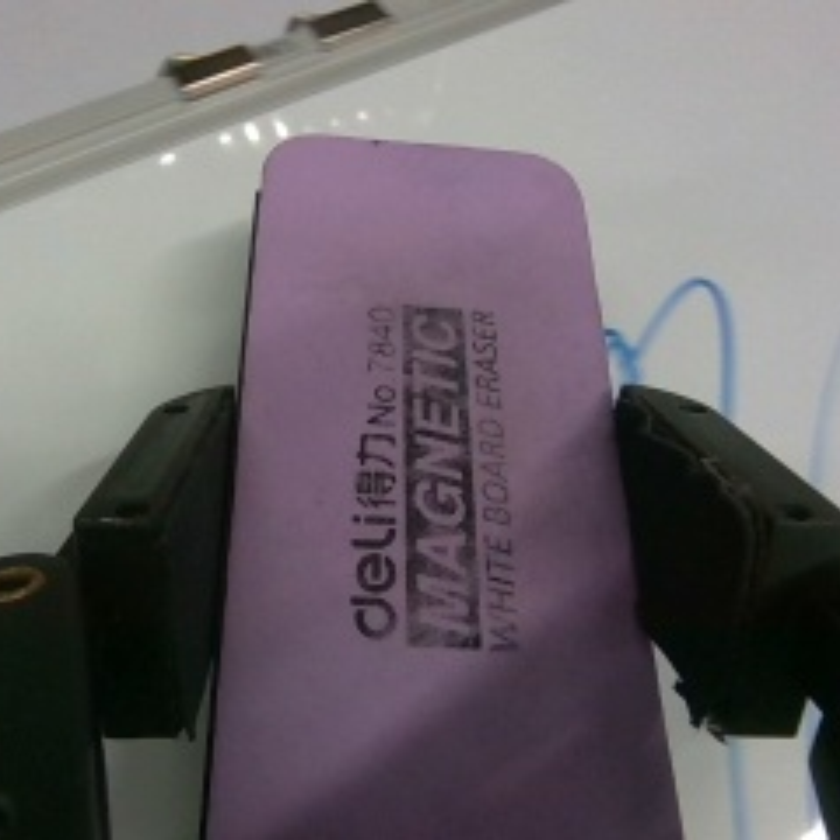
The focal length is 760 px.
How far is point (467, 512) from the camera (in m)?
0.085
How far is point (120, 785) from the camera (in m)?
0.104
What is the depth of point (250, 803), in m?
0.072
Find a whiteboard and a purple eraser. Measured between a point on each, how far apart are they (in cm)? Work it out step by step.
Whiteboard: at (824, 155), depth ~ 17.0 cm
Purple eraser: at (439, 708), depth ~ 7.7 cm
Offset in the image plane ~ 13.2 cm
Depth offset = 17.0 - 7.7 = 9.3 cm
Straight-line distance = sqrt(offset in the image plane**2 + depth offset**2) = sqrt(13.2**2 + 9.3**2) = 16.1 cm
